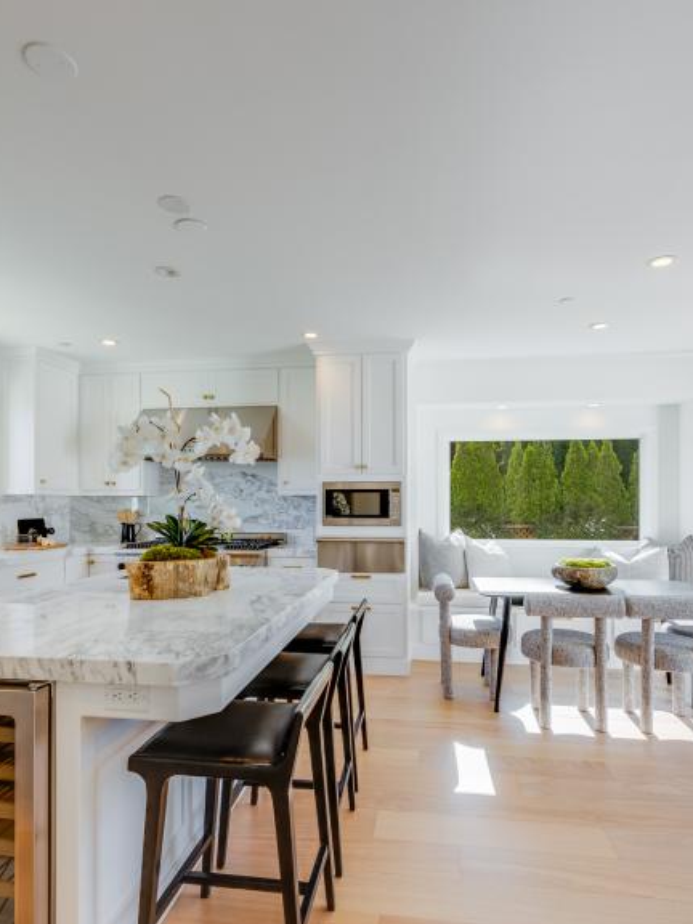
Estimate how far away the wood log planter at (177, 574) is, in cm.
207.0
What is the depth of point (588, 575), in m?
3.498
